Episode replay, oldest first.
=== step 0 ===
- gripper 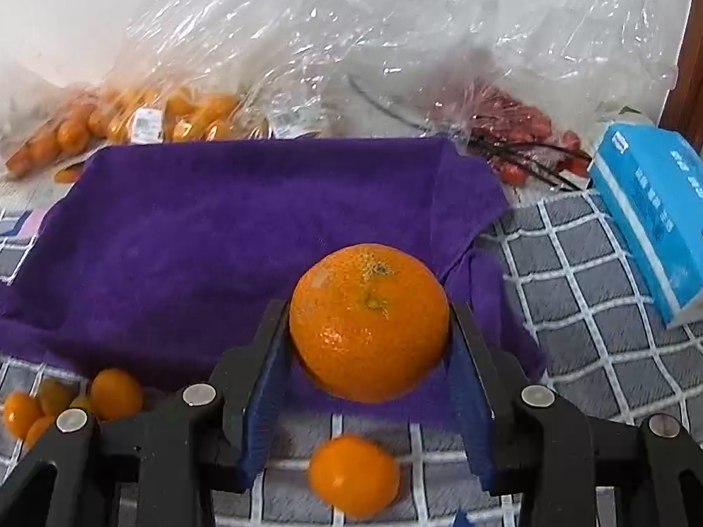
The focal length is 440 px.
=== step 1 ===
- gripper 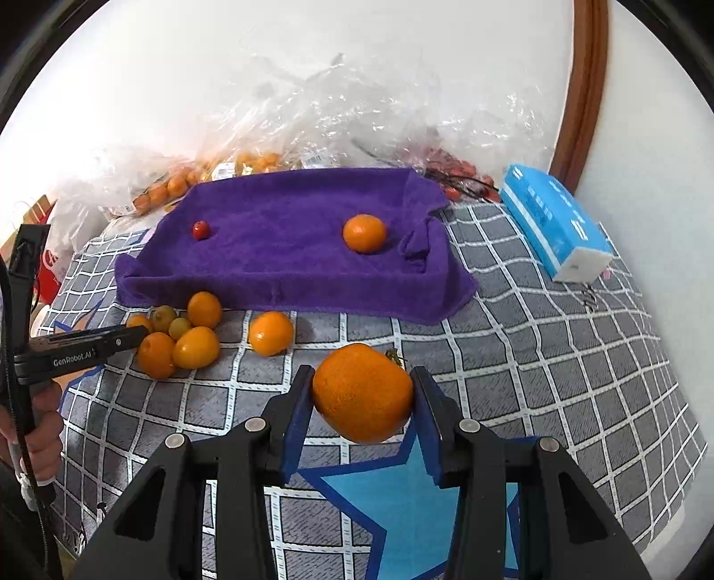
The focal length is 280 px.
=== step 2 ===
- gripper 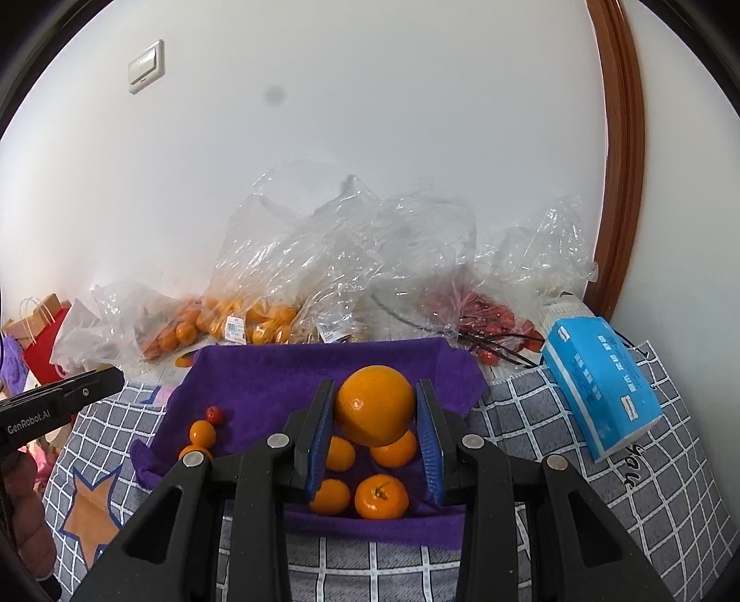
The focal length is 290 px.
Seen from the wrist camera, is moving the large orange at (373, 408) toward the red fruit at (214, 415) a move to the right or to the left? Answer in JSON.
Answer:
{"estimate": "left"}
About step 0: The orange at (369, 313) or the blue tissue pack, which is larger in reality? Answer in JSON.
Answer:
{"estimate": "blue tissue pack"}
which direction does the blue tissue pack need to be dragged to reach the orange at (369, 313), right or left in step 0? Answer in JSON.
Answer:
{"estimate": "left"}
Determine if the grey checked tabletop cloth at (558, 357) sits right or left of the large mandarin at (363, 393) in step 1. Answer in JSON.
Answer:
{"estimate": "right"}
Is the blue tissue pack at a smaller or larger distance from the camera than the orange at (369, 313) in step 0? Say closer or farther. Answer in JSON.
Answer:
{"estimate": "farther"}
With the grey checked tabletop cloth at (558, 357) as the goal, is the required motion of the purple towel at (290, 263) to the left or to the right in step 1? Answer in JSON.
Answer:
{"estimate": "right"}
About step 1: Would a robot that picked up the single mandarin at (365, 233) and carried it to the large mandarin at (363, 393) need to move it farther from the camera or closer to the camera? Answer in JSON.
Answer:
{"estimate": "closer"}
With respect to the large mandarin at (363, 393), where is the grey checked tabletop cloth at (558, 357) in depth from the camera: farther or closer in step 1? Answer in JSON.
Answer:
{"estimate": "farther"}
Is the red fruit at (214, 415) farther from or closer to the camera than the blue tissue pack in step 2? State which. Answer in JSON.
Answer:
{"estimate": "farther"}
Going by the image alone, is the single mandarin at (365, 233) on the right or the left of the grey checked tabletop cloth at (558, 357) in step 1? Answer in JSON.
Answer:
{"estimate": "left"}
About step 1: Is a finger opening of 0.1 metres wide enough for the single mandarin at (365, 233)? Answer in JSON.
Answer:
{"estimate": true}
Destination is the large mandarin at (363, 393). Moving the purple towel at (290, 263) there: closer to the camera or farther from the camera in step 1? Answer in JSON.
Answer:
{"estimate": "closer"}
